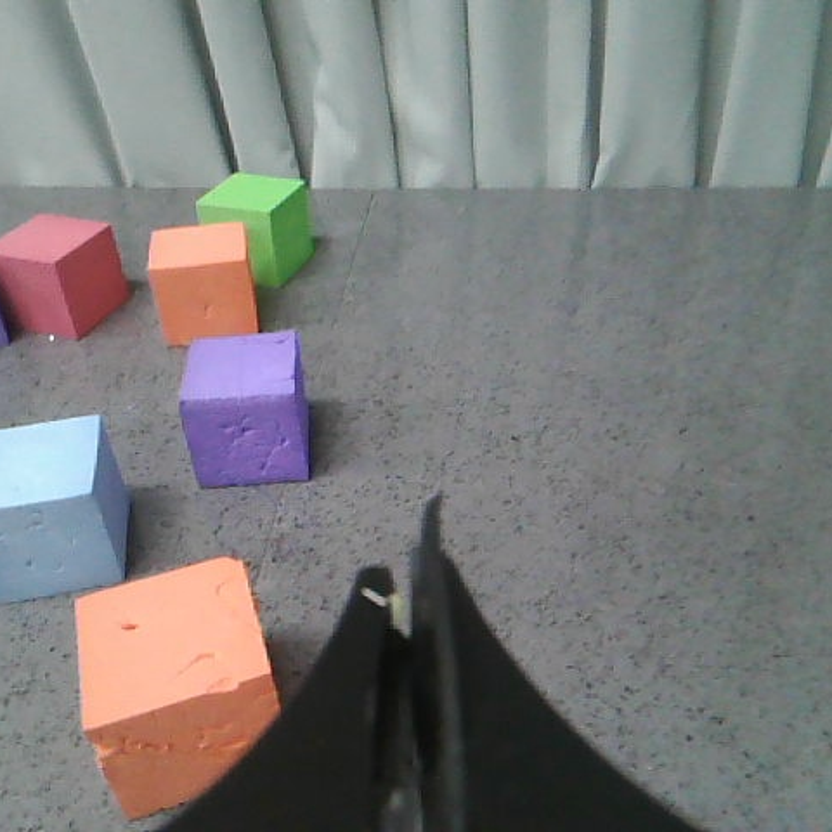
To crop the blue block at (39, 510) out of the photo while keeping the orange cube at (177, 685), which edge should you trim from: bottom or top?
top
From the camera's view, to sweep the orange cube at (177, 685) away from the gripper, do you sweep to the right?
no
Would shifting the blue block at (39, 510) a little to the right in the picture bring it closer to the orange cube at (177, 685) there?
yes
